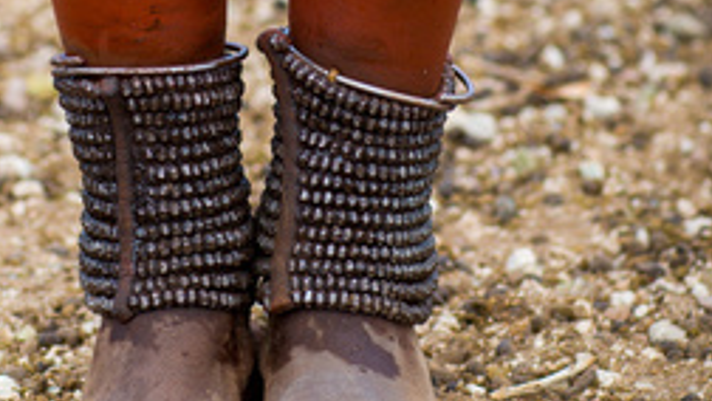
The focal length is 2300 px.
Find the distance between the metal beaded anklet @ x=348, y=190 and the camera.
approx. 1.03 m
I need the actual distance from the spot at pixel x=552, y=266 to the metal beaded anklet @ x=348, y=190, not the on-screen one.
approx. 0.22 m
Could you estimate how far the spot at pixel x=380, y=286 is from the camera?
approx. 1.03 m
